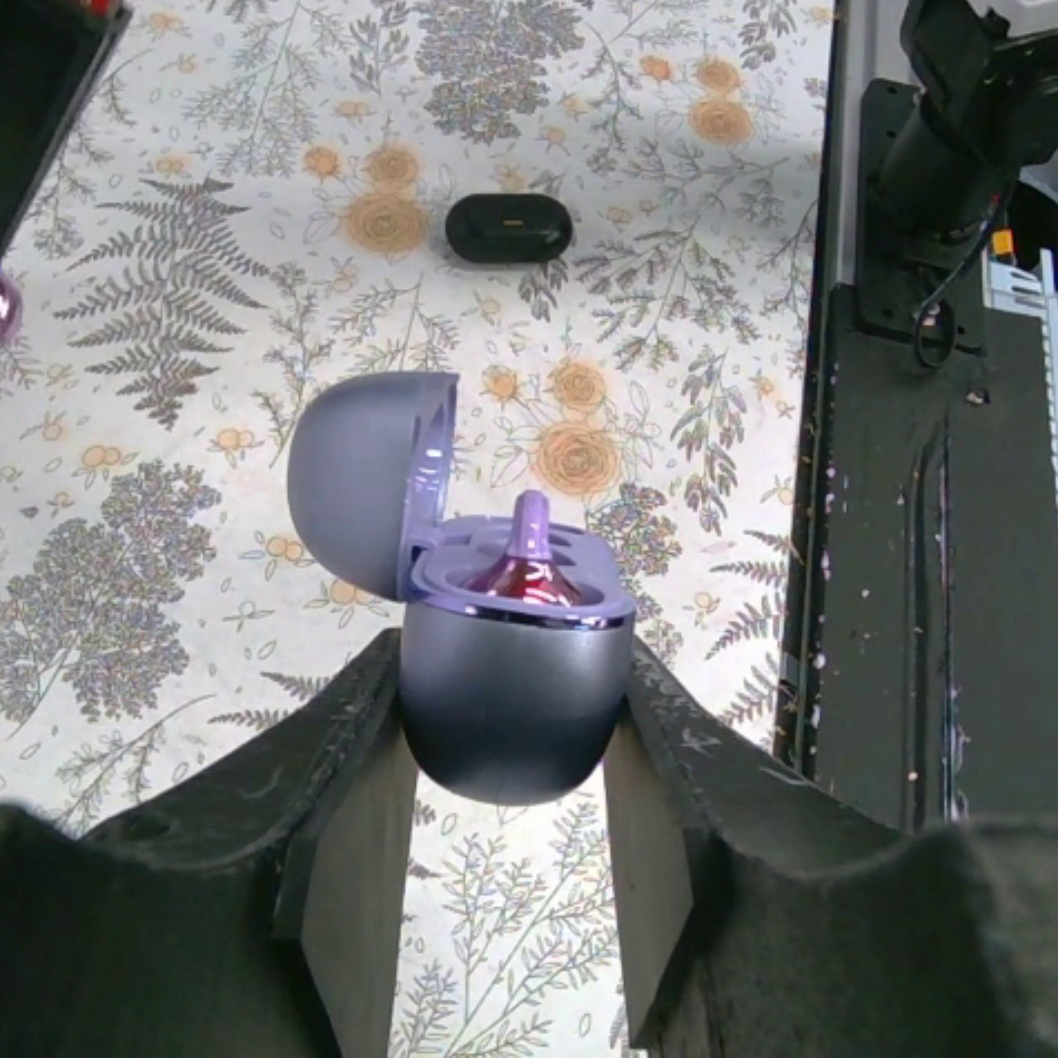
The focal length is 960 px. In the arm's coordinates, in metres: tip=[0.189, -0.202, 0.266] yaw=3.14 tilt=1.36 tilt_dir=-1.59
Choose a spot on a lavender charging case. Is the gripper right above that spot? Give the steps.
Lavender charging case: at (515, 667)
Going straight down, the gripper lands at: (509, 654)
Gap right in the image: about -0.003 m
Gap up in the image: about -0.017 m
Image right, in the arm's axes = (cos(yaw), sin(yaw)) = (cos(3.14), sin(3.14)) = (-1.000, 0.002)
Image up, in the arm's axes = (-sin(yaw), cos(yaw)) = (-0.002, -1.000)
Move = gap right * image right + gap up * image up = -0.003 * (-1.000, 0.002) + (-0.017) * (-0.002, -1.000) = (0.003, 0.017) m
New position = tip + move = (0.189, -0.202) + (0.003, 0.017) = (0.192, -0.185) m
Length of the move = sqrt(0.003^2 + 0.017^2) = 0.017 m
Lined up (within 0.02 m)? 0.017 < 0.02, so yes
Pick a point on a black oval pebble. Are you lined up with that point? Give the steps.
Black oval pebble: at (508, 228)
Going straight down, the gripper lands at: (509, 654)
Gap right in the image: about 0.014 m
Gap up in the image: about 0.318 m
Image right, in the arm's axes = (cos(yaw), sin(yaw)) = (cos(3.14), sin(3.14)) = (-1.000, 0.002)
Image up, in the arm's axes = (-sin(yaw), cos(yaw)) = (-0.002, -1.000)
Move = gap right * image right + gap up * image up = 0.014 * (-1.000, 0.002) + 0.318 * (-0.002, -1.000) = (-0.015, -0.318) m
New position = tip + move = (0.189, -0.202) + (-0.015, -0.318) = (0.174, -0.520) m
Length of the move = sqrt((-0.015)^2 + (-0.318)^2) = 0.318 m
Lined up (within 0.02 m)? 0.318 >= 0.02, so no
